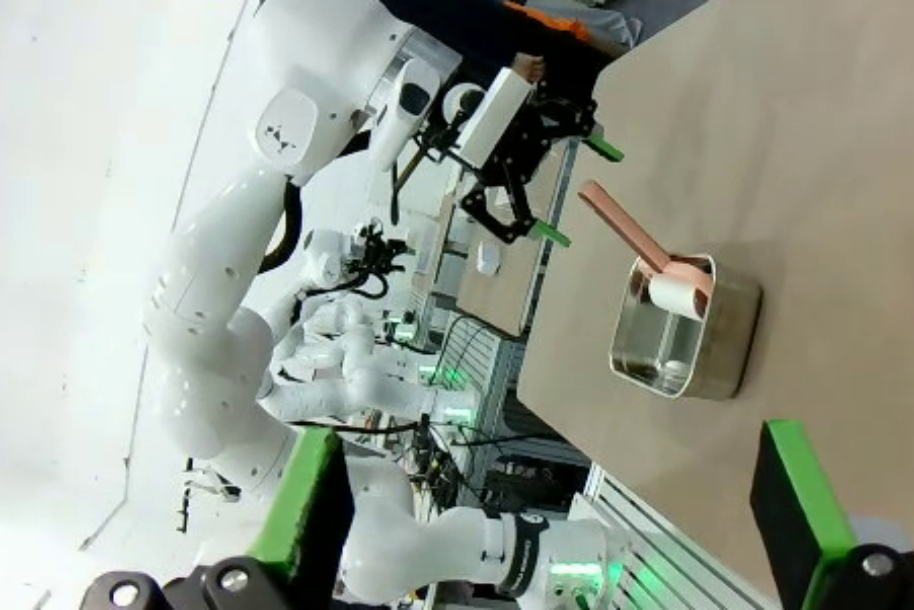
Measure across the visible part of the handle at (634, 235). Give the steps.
Actual size: about 10.5 cm
Opposite edges: (583, 184), (665, 266)
Size in the image = sqrt((665 - 583)^2 + (266 - 184)^2) = 116 px
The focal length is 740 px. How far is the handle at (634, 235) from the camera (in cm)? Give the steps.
Depth = focal length * actual size / size in the image = 740 * 10.5 / 116 = 67.0 cm
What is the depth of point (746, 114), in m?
0.730
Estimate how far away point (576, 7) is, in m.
4.142
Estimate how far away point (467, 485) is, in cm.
206.6
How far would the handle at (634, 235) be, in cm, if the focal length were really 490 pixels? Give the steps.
Depth = focal length * actual size / size in the image = 490 * 10.5 / 116 = 44.4 cm
